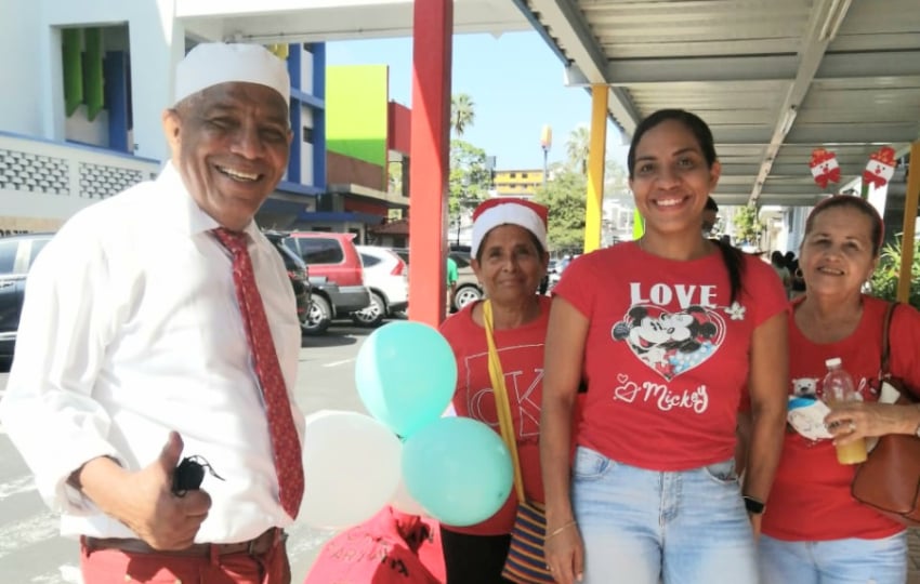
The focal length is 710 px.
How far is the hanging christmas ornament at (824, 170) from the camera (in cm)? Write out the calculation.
Edges: (824, 148), (824, 188)
Physical size ≈ 35.7 cm
Size in the image = 188 - 148 = 40 px
Distance from the camera = focal length × physical size / size in the image = 710 × 35.7 / 40 = 633.7 cm
